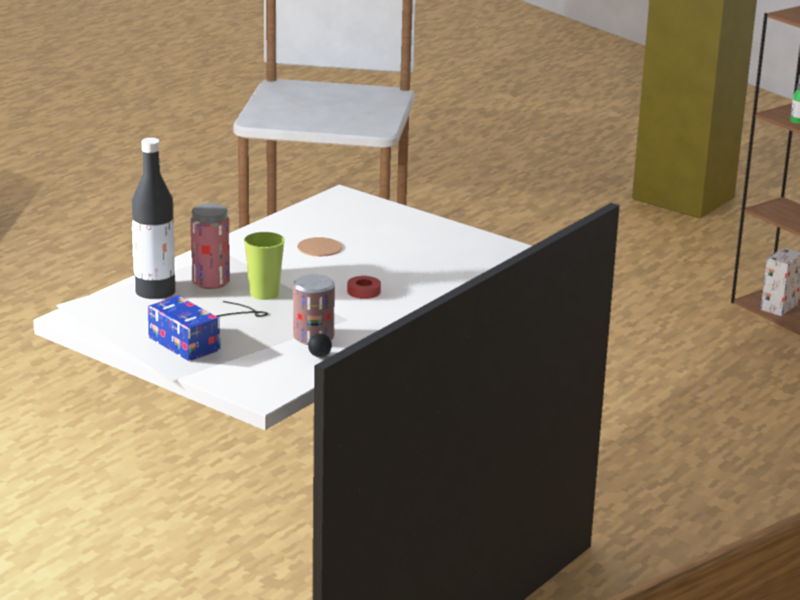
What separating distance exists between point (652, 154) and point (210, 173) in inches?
54.17

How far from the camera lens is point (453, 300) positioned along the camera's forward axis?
3.157 metres

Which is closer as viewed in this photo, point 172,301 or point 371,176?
point 172,301

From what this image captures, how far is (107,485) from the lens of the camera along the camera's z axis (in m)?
4.058

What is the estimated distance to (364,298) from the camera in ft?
11.332

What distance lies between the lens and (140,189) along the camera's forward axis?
3353mm

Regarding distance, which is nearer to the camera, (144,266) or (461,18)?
(144,266)

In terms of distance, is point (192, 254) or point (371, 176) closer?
point (192, 254)

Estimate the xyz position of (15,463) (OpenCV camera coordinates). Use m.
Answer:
(-0.866, 0.368, 4.133)

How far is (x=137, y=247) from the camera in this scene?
3.393m

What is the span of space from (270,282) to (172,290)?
0.187m

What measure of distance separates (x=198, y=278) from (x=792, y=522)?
1.431m

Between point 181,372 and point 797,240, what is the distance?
274.1cm

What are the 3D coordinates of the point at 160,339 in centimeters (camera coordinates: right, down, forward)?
(-42.4, 7.0, 325.2)

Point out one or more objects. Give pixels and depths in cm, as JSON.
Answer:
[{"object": "bottle", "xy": [153, 229], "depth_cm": 336.6}]

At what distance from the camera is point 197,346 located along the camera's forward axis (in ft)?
10.512

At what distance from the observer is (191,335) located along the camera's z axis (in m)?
3.186

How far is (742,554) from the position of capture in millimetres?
2345
